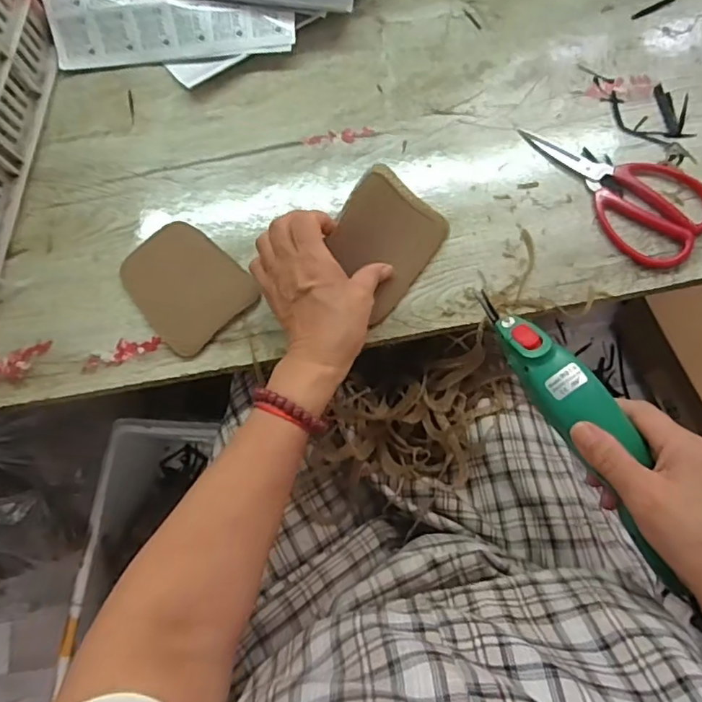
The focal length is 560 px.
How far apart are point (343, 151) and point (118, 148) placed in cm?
23.3

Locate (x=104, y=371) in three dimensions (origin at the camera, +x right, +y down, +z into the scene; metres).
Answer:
(-0.209, 0.016, 0.510)

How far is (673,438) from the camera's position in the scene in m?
0.330

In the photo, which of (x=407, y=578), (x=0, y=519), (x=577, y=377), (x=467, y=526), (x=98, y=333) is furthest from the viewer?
(x=0, y=519)

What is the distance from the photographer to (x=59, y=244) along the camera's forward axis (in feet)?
1.835

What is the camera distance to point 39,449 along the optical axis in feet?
2.756

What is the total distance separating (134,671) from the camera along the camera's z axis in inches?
12.27

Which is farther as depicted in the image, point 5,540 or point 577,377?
point 5,540

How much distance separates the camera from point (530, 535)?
1.526 feet

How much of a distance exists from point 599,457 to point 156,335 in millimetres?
377

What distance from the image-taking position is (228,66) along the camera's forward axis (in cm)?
57.7

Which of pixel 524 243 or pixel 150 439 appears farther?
pixel 150 439

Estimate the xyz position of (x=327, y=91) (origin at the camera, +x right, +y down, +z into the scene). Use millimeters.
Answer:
(-23, -268, 561)

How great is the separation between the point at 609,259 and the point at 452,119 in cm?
20.9

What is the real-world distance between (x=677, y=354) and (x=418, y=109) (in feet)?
2.048

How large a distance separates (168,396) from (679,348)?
83.4 centimetres

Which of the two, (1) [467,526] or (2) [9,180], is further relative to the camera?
(2) [9,180]

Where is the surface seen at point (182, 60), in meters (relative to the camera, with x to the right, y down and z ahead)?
(-0.178, -0.311, 0.598)

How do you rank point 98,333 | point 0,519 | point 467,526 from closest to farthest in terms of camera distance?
1. point 467,526
2. point 98,333
3. point 0,519

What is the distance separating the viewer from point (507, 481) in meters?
0.493

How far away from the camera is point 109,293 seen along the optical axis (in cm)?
53.4

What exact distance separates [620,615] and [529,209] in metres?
0.346

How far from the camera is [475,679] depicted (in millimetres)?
228
